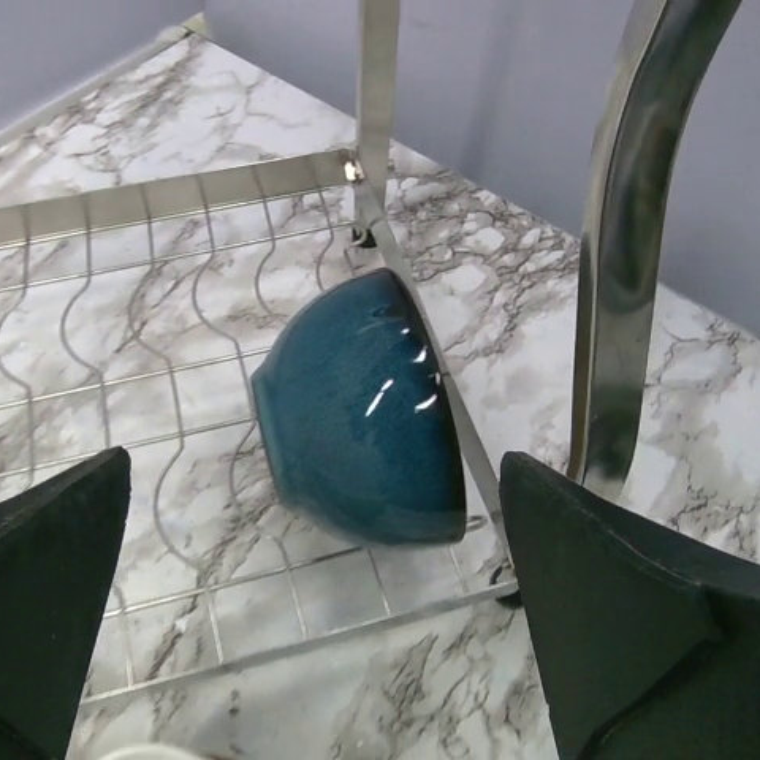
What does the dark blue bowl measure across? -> 7.3 centimeters
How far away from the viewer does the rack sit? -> 41.0 centimeters
